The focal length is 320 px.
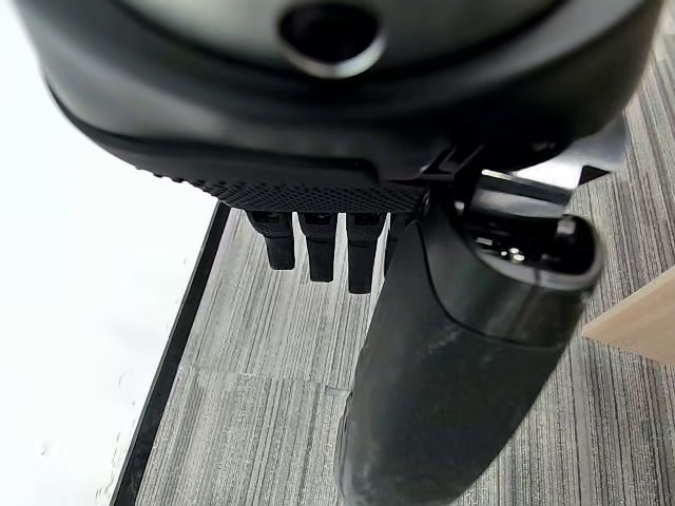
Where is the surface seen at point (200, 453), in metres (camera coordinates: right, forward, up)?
(-0.252, 0.532, -0.313)

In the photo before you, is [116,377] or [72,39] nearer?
[72,39]

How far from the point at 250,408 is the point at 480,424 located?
22.41 inches

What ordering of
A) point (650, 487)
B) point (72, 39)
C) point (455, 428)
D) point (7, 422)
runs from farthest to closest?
point (650, 487) > point (7, 422) > point (455, 428) > point (72, 39)

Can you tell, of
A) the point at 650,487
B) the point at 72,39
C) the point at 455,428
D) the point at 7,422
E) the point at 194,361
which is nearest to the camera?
the point at 72,39

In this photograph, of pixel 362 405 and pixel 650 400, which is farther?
pixel 650 400

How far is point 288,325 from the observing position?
0.622 m

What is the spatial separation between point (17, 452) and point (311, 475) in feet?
1.260

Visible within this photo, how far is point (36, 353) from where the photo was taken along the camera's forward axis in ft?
1.314

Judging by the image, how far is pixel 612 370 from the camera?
0.503 m

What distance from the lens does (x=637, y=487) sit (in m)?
0.443

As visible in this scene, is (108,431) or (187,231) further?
(187,231)

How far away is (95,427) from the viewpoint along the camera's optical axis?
1.533 ft

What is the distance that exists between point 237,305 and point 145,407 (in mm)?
224

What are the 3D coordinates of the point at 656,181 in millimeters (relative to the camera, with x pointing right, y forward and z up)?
(609, 637, 168)

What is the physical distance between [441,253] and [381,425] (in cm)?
5.1

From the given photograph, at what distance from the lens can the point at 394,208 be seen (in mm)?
81

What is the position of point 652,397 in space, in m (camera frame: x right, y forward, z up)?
(0.457, 0.484, -0.203)

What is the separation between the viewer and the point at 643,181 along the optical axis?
0.641 metres

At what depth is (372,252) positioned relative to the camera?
0.477ft

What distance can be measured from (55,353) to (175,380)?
0.648 ft

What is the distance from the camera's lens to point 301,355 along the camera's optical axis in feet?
1.950

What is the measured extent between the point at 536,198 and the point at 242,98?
0.180ft
